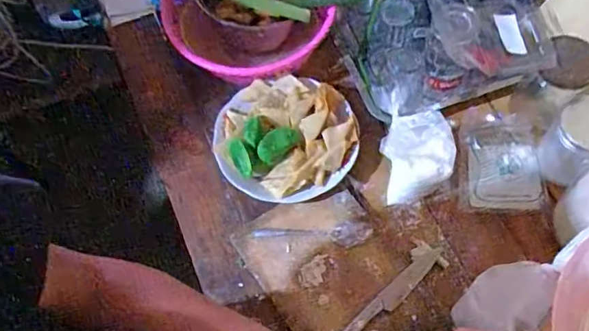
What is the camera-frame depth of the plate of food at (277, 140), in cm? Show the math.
Opposite edges: (212, 140), (359, 140)
True size across the line of sight ≈ 20.9 cm
Size in pixels = 359 - 212 = 147 px
Focal length ≈ 490 px
Distance = focal length · true size / size in pixels = 490 · 20.9 / 147 = 69.7 cm
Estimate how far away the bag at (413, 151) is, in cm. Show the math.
Opposite edges: (396, 109), (396, 205)
True size across the line of sight ≈ 13.3 cm
Size in pixels = 205 - 109 = 96 px
Distance = focal length · true size / size in pixels = 490 · 13.3 / 96 = 67.9 cm
